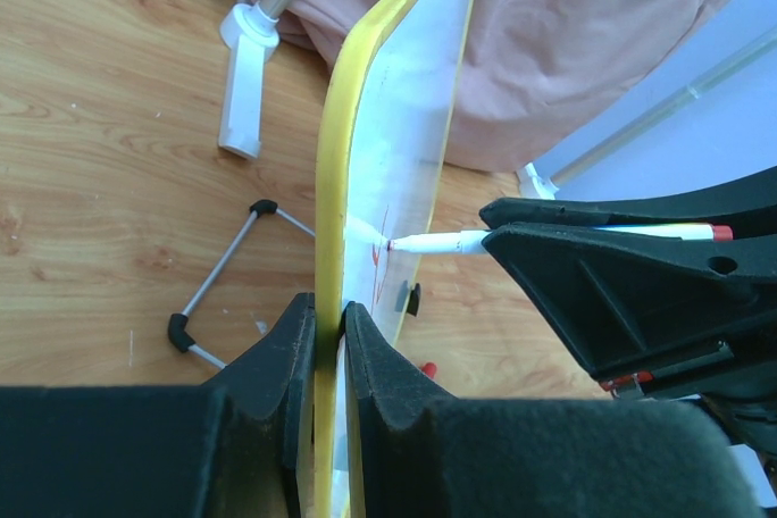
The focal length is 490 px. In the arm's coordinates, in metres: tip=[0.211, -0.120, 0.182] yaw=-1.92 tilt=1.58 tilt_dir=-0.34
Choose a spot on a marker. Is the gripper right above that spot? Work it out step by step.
Marker: pixel (456, 240)
Spot straight below the gripper: (330, 311)
Gap right in the image ≈ 0.054 m
Gap up in the image ≈ 0.051 m
Image right, in the arm's axes = (cos(yaw), sin(yaw)) = (cos(-1.92), sin(-1.92)) = (-0.342, -0.940)
Image up, in the arm's axes = (-sin(yaw), cos(yaw)) = (0.940, -0.342)
Move = gap right * image right + gap up * image up = 0.054 * (-0.342, -0.940) + 0.051 * (0.940, -0.342) = (0.029, -0.068) m
Target = tip + move = (0.211, -0.120) + (0.029, -0.068) = (0.240, -0.188) m
Distance to move = sqrt(0.029^2 + (-0.068)^2) = 0.074 m
Lined up (within 0.02 m)? 0.074 >= 0.02, so no
